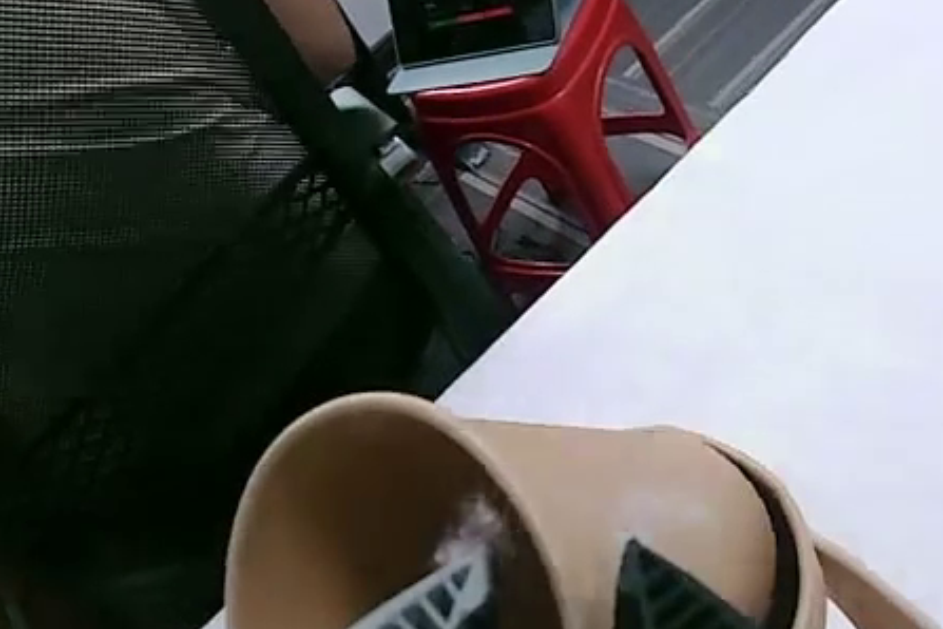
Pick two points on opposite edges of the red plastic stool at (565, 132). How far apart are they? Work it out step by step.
True size ~ 37.3 cm
Edge pixels: (456, 208), (663, 66)
Size in pixels = sqrt((663 - 456)**2 + (208 - 66)**2) = 251 px
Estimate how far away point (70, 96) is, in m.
0.58
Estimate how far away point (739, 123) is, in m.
0.53
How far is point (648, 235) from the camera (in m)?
0.51
